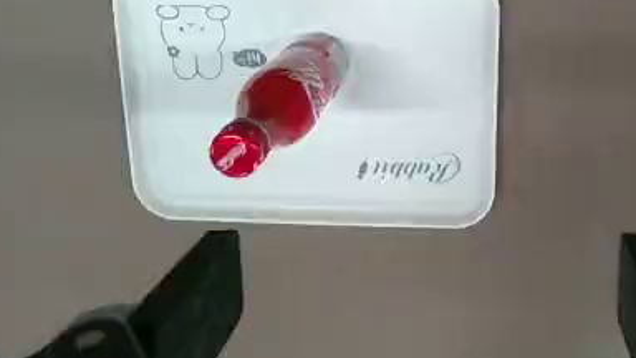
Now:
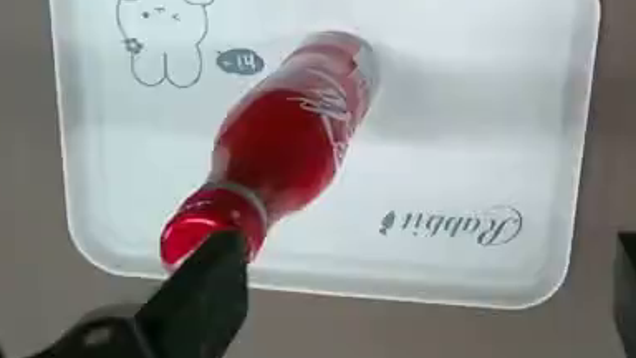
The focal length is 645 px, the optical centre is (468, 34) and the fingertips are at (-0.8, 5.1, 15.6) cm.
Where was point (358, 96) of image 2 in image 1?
[330, 72]
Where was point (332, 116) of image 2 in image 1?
[310, 84]
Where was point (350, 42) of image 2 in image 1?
[325, 39]
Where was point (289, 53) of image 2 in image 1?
[283, 48]
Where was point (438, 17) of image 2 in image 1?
[386, 18]
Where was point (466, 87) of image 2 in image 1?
[410, 67]
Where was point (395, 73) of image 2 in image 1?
[359, 60]
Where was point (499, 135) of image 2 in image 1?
[437, 100]
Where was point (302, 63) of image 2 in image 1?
[292, 54]
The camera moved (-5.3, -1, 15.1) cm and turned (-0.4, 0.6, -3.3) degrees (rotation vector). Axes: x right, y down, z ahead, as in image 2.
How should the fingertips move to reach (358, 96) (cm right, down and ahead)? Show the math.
Same point in image 1: (330, 72)
Lens distortion: small
Without the rotation = (330, 72) rotated by (0.4, -0.6, 3.3) degrees = (321, 59)
Shift in x = 321 − 358 = -37 px
Pixels from centre = 321 − 468 = -147 px
Depth = (focal length × move right − pixels from centre × move ahead) / shift = (645 × (-5.3) − (-147) × 15.1) / (-37) = (-3418.5 − (-2219.7)) / (-37) = -1198.8 / (-37) = 32.4 cm
Right of the camera = (x − centre x) × depth / focal length = (358 − 468) × 32.4 / 645 = -5.5 cm
Down from the camera = (y − centre y) × depth / focal length = (96 − 34) × 32.4 / 645 = 3.1 cm
From the fingertips = (right, down, depth) − fingertips = (-5.5, 3.1, 32.4) − (-0.8, 5.1, 15.6) = (-4.7, -2.0, 16.8) cm
Would closing now pinch that exact spot? no
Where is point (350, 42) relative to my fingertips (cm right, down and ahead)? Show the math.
Same point in image 1: (325, 39)
Lens distortion: small
Without the rotation = (325, 39) rotated by (0.4, -0.6, 3.3) degrees = (318, 26)
Shift in x = 318 − 350 = -32 px
Pixels from centre = 318 − 468 = -150 px
Depth = (focal length × move right − pixels from centre × move ahead) / shift = (645 × (-5.3) − (-150) × 15.1) / (-32) = (-3418.5 − (-2265)) / (-32) = -1153.5 / (-32) = 36.0 cm
Right of the camera = (x − centre x) × depth / focal length = (350 − 468) × 36.0 / 645 = -6.6 cm
Down from the camera = (y − centre y) × depth / focal length = (42 − 34) × 36.0 / 645 = 0.4 cm
From the fingertips = (right, down, depth) − fingertips = (-6.6, 0.4, 36.0) − (-0.8, 5.1, 15.6) = (-5.8, -4.7, 20.4) cm
Would closing now pinch that exact spot? no
